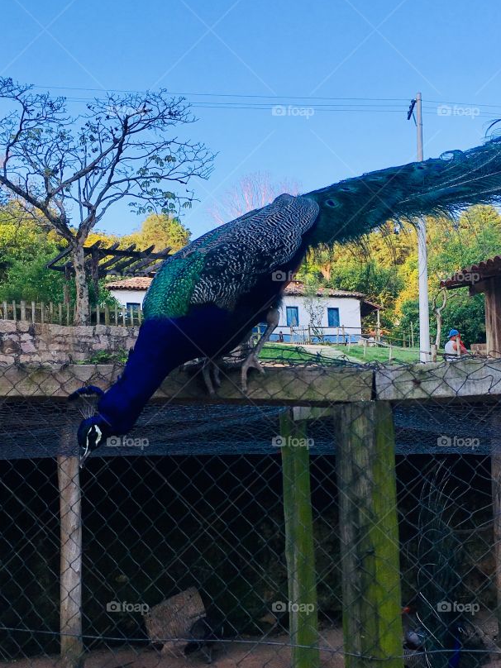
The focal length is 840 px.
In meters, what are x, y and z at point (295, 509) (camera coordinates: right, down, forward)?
(0.20, 0.79, 3.73)

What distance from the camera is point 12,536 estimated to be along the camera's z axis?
7.72 metres

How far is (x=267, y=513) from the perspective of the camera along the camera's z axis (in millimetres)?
7759

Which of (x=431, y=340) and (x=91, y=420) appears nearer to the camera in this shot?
(x=91, y=420)

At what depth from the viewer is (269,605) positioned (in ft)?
27.1

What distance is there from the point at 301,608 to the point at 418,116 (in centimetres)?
1471

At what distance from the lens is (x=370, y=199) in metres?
3.26

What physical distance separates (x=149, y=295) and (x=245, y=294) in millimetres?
338

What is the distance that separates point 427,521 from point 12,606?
3979mm

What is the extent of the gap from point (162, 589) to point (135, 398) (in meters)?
6.38

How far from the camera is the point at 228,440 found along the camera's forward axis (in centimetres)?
494

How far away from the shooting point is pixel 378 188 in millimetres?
3262

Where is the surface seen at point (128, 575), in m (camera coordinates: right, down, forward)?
(-1.17, 2.32, 8.00)

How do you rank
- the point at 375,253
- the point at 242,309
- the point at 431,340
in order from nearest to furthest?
the point at 242,309, the point at 375,253, the point at 431,340

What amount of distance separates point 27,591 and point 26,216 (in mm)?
10155

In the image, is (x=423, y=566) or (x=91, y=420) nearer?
(x=91, y=420)

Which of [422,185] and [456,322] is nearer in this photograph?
[422,185]

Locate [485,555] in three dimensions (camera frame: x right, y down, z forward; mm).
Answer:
(2521, 2367, 8827)

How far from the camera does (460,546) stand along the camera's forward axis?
19.1ft

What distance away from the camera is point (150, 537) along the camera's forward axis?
26.5ft

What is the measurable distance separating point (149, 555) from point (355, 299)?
18.2 metres

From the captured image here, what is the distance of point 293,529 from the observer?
3.71 m

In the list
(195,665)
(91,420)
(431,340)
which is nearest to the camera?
(91,420)
